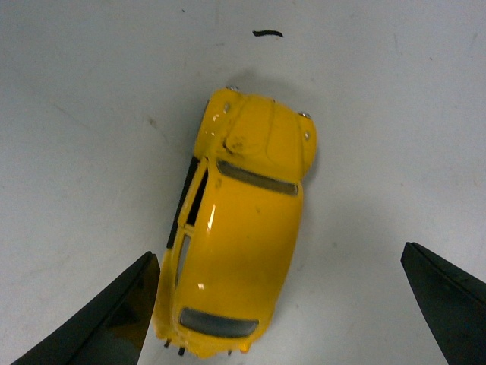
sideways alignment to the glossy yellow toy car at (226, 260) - 1.3 cm left
